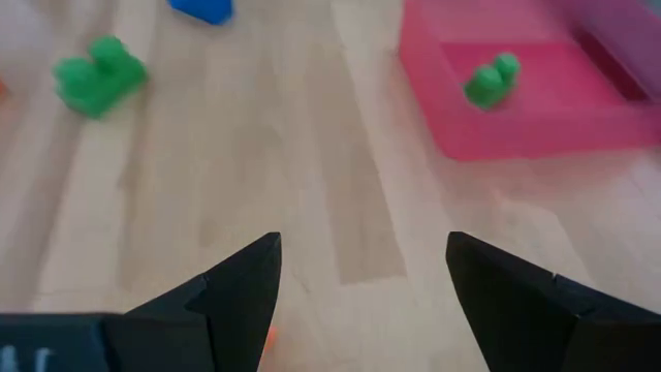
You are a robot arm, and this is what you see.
Operator: What's the sideways correction so the jaws line up with the pink tray located at (565,113)? Reply in plain English.
Robot: 6.2 in to the right, approximately.
Operator: What's the sideways correction so the jaws line up with the small green two-stud block located at (97,81)? Reply in plain English.
Robot: 7.6 in to the left, approximately.
Operator: how about the pink tray located at (565,113), up or down from the gripper's centerline in the gripper cam? Reply in plain English.
Robot: Looks like up.
